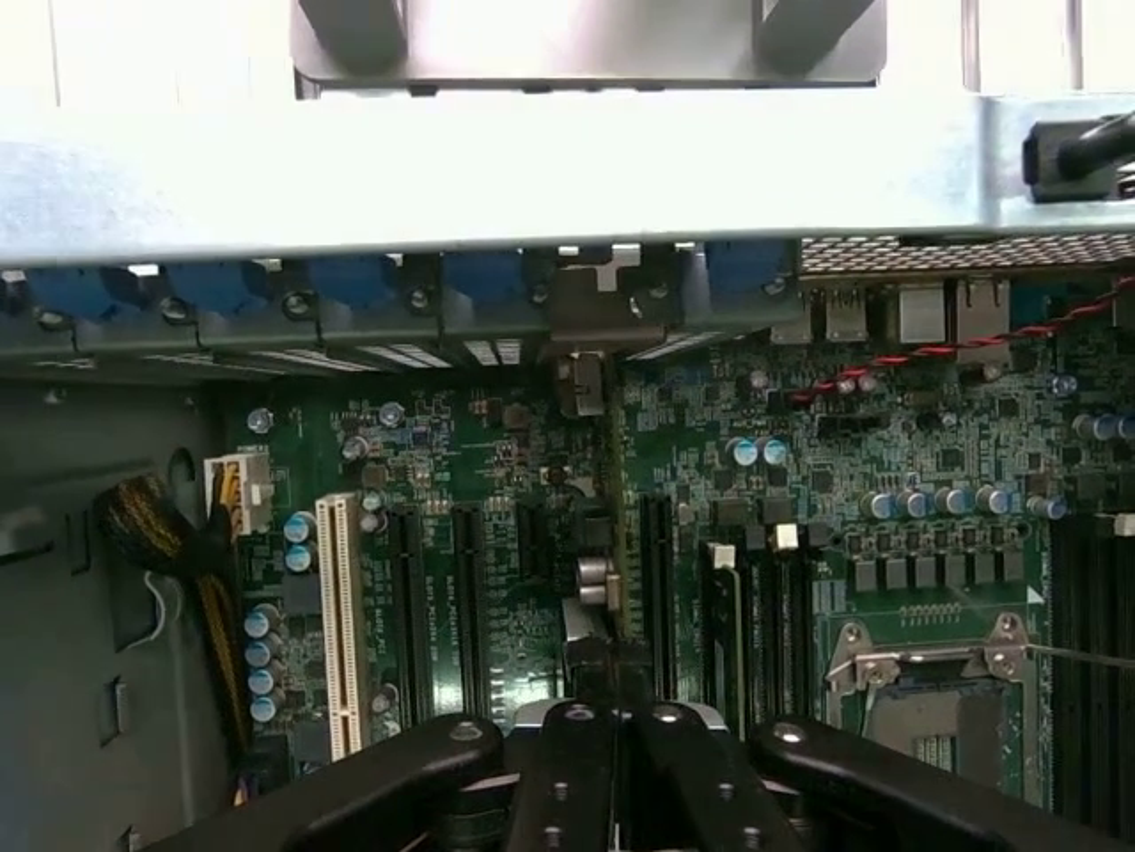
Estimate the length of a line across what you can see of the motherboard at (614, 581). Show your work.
Actual size ~ 27.6 cm
Opposite edges: (243, 598), (1053, 563)
Size in pixels = sqrt((1053 - 243)**2 + (598 - 563)**2) = 811 px
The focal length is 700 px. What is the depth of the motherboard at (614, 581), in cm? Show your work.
Distance from the camera = focal length * actual size / size in pixels = 700 * 27.6 / 811 = 23.8 cm
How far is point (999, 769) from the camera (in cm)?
24.3
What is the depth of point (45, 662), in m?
0.14
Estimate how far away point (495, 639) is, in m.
0.23
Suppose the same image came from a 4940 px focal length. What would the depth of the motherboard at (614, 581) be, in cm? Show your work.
Distance from the camera = focal length * actual size / size in pixels = 4940 * 27.6 / 811 = 168.1 cm
